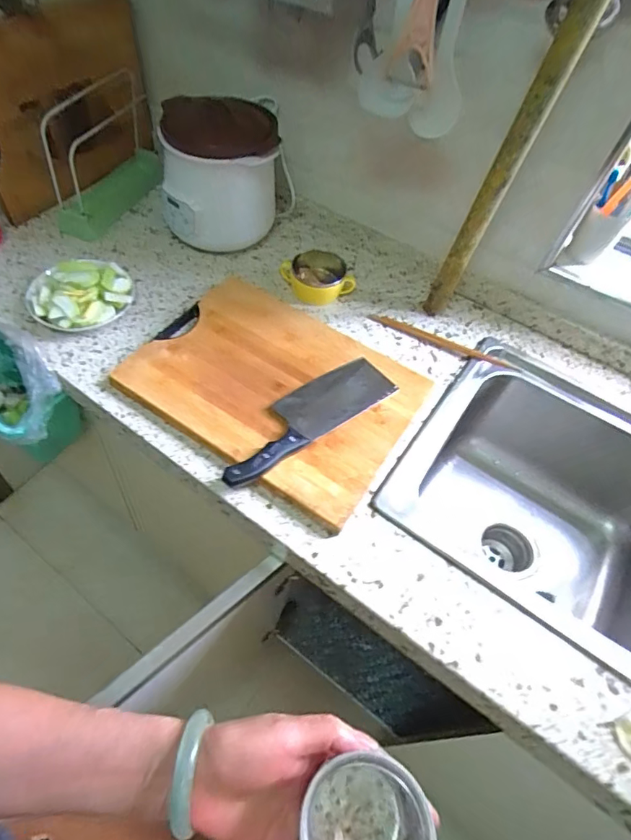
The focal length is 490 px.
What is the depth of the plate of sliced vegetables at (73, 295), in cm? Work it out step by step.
Edge pixels: (25, 302), (134, 284)
True size ≈ 18.2 cm
Size in pixels = √((134 − 25)² + (302 − 284)²) = 110 px
Depth = focal length × true size ÷ size in pixels = 490 × 18.2 ÷ 110 = 81.1 cm
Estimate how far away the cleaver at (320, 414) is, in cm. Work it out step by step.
Edge pixels: (221, 477), (384, 374)
True size ≈ 26.8 cm
Size in pixels = √((384 − 221)² + (477 − 374)²) = 193 px
Depth = focal length × true size ÷ size in pixels = 490 × 26.8 ÷ 193 = 68.0 cm
